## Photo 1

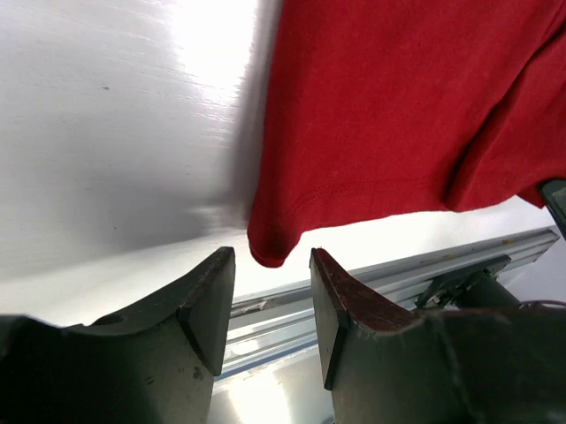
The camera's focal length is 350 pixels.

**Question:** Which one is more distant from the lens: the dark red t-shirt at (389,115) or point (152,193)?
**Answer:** the dark red t-shirt at (389,115)

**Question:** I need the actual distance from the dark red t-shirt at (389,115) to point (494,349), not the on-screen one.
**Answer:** 14.0 cm

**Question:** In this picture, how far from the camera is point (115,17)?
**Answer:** 8.3 cm

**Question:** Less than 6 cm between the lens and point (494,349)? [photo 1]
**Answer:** yes

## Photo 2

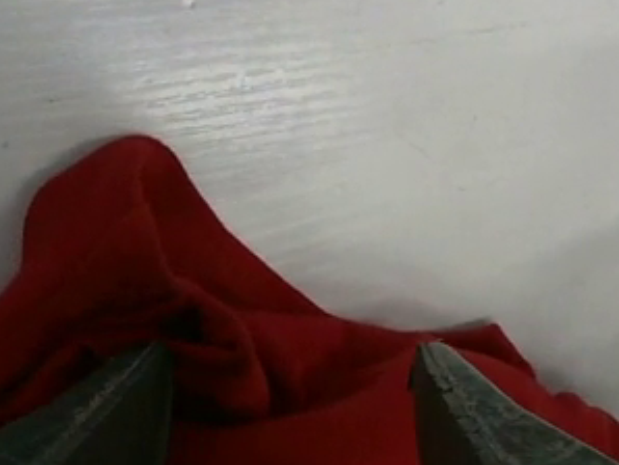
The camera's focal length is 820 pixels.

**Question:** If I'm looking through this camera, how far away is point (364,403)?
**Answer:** 18.3 cm

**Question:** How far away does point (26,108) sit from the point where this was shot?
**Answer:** 14.6 cm

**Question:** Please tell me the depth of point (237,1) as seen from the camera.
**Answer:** 16.0 cm

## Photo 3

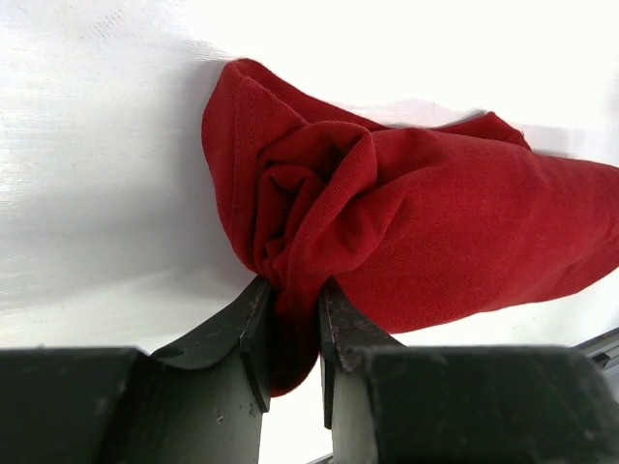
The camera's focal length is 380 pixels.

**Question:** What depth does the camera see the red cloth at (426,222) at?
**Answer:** 15.0 cm

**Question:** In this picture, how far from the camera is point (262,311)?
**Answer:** 10.1 cm

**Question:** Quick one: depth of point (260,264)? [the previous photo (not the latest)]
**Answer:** 18.4 cm

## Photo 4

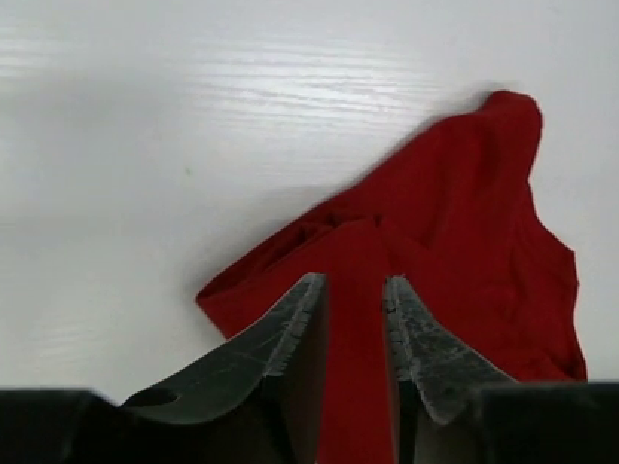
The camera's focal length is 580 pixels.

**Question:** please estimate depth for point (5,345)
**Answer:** 29.6 cm

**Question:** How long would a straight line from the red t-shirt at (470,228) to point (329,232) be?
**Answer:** 11.5 cm

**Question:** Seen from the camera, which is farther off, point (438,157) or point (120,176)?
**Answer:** point (438,157)

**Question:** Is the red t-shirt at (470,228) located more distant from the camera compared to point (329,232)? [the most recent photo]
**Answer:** yes

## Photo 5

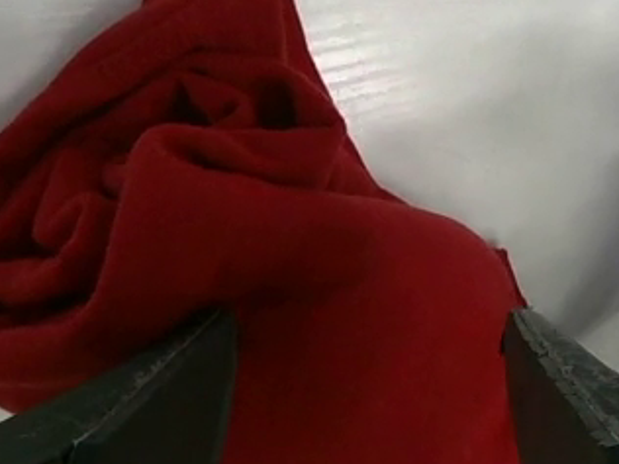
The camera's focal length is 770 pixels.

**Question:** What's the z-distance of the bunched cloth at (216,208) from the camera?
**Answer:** 14.2 cm

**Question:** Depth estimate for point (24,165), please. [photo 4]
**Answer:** 28.5 cm

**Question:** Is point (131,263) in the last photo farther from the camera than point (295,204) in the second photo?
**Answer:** no

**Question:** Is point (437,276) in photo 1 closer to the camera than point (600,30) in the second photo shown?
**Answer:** no

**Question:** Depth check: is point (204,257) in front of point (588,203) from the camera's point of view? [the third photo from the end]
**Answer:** yes

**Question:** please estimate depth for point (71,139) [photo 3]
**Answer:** 11.6 cm

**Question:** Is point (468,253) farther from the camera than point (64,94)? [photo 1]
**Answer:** yes

